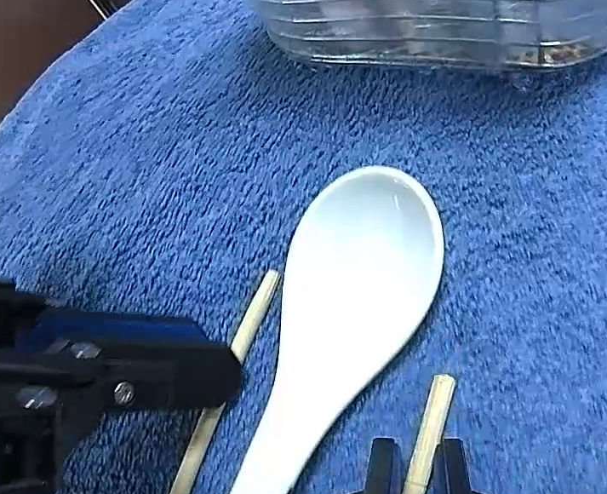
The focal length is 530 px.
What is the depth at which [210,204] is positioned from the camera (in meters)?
0.19

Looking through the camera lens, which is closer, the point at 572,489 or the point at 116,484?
the point at 572,489

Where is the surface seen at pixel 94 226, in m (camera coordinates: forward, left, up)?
(0.215, 0.091, 0.011)

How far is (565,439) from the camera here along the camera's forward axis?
11.1 cm

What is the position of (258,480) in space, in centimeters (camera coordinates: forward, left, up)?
(12.7, 1.4, -5.9)

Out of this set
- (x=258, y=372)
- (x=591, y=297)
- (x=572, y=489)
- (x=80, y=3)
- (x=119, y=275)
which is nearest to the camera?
(x=572, y=489)

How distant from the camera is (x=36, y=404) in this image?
0.12m

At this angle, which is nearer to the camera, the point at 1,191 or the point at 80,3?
the point at 1,191

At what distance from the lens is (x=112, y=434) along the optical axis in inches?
6.49

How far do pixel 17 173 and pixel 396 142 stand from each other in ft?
0.73

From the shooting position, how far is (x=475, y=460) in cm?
11.7

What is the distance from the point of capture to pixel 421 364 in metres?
0.13

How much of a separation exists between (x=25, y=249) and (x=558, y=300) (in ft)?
0.75

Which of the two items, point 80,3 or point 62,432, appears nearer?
point 62,432

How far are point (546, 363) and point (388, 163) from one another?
8.3 centimetres

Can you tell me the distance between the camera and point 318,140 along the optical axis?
187 millimetres

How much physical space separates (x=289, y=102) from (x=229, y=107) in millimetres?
28

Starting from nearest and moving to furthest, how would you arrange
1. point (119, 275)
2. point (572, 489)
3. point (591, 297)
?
point (572, 489)
point (591, 297)
point (119, 275)

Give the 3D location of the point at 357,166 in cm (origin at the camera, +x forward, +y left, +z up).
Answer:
(17.5, -1.7, 2.7)

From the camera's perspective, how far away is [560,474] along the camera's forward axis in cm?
10.7

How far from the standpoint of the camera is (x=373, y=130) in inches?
7.12

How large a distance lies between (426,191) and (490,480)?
0.279 feet

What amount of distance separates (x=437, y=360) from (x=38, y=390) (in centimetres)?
10.6
